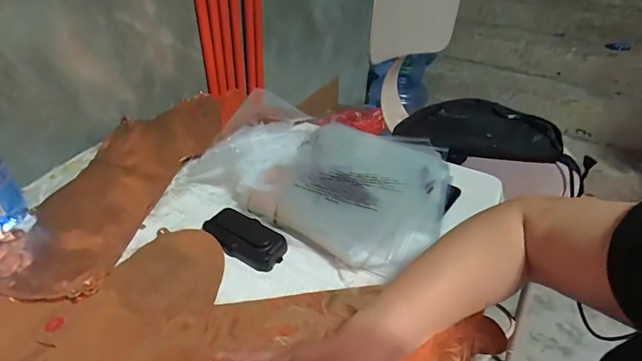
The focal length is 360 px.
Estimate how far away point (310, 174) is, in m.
0.491
